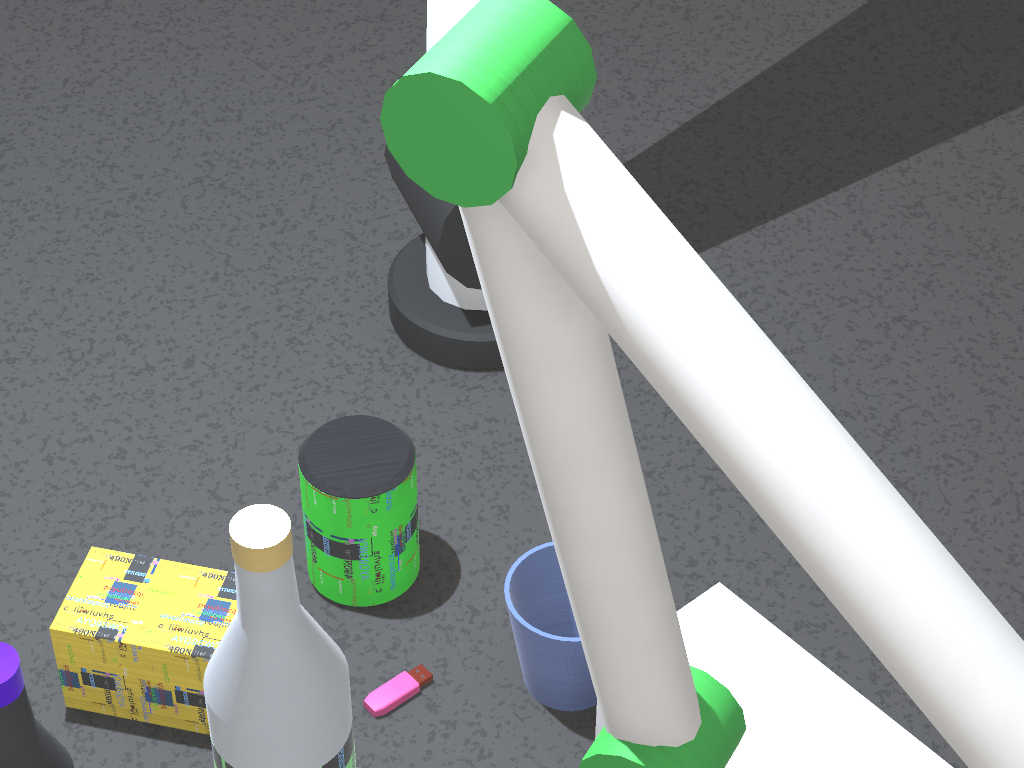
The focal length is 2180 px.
how far is pixel x=23, y=106 from the bottle at x=275, y=663 in real life
1) 0.9 m 2) 0.5 m
Answer: 1) 0.9 m
Tell me the distance between the can at x=360, y=510 and the plug at x=397, y=690.
Answer: 0.1 m
How much more distant from the viewpoint is the plug at x=397, y=690 than the bottle at x=275, y=663?
1) 0.4 m 2) 0.7 m 3) 0.3 m
Answer: 3) 0.3 m
Between the box at x=141, y=637 and pixel x=762, y=622, what's the distance?
1) 0.2 m 2) 0.3 m 3) 0.4 m 4) 0.5 m
Answer: 3) 0.4 m
Estimate the distance from the camera to the box at x=141, y=637.
1) 1.3 m 2) 0.8 m
Answer: 1) 1.3 m
Work out which of pixel x=934, y=413 and the can at x=360, y=510 is closer to the camera.
1) pixel x=934, y=413 2) the can at x=360, y=510
Answer: 2) the can at x=360, y=510
